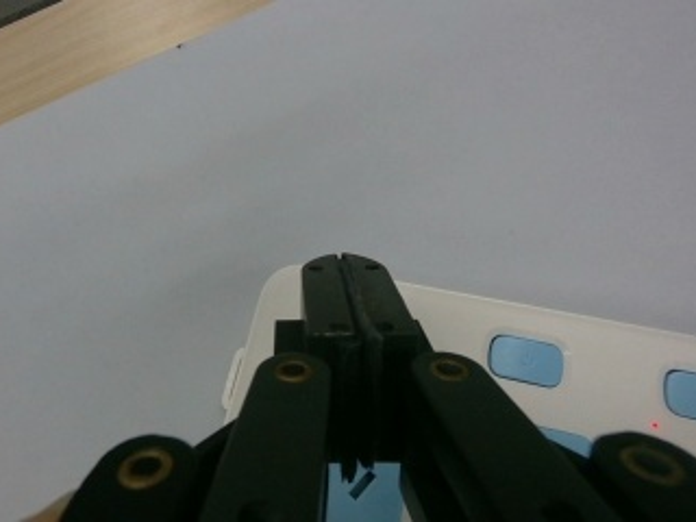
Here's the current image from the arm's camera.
**Is it more than 0.1 metres from the camera to the point at (70, 159)? True or false?**
true

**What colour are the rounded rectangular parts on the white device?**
They are light blue.

**Who's closer to the camera, the point at (283, 449) or the spot at (538, 377)? Answer in a sentence.**
The point at (283, 449) is closer to the camera.

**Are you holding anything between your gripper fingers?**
No, nothing visible

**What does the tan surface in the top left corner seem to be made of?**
Light wood

**camera to the point at (155, 414) distance pls
(Unit: meters) Tell me briefly.**
Maybe 0.152 metres.

